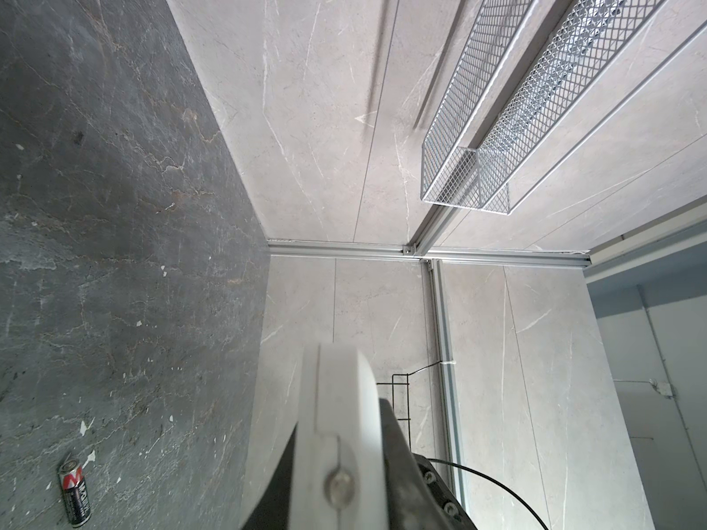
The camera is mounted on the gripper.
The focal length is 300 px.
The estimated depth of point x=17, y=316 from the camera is 152 millimeters.
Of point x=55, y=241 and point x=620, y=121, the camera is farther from point x=620, y=121.
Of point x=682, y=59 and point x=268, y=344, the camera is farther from point x=268, y=344.
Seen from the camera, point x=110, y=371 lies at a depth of 222 millimeters.
